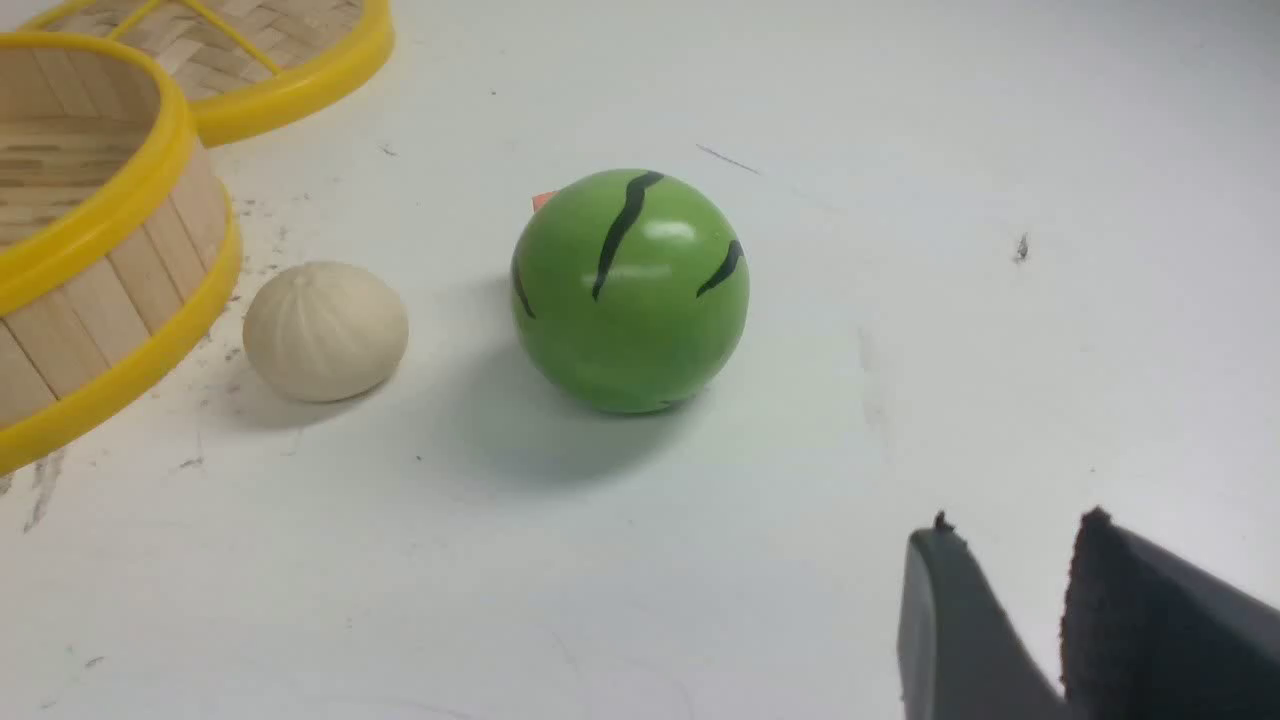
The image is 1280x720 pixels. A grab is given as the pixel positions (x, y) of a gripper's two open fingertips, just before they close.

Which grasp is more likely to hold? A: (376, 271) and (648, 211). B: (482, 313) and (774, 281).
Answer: B

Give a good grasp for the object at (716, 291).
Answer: [[484, 323], [772, 267]]

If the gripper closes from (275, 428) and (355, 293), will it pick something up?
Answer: Yes

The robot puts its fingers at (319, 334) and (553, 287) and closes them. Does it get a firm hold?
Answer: No

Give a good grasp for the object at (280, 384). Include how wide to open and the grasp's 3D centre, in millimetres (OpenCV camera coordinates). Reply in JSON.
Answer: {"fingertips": [[209, 383], [458, 338]], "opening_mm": 83, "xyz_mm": [-109, -5, 307]}

